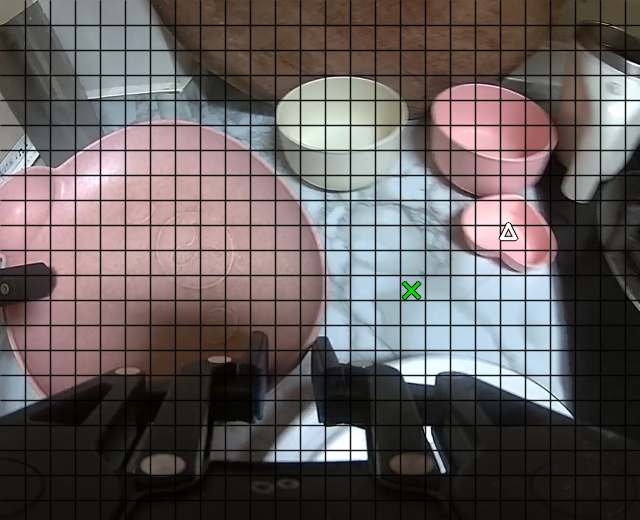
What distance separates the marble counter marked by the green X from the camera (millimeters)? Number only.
304
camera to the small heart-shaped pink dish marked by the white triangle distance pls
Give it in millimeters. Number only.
323
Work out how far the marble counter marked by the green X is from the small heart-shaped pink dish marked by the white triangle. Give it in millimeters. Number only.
101
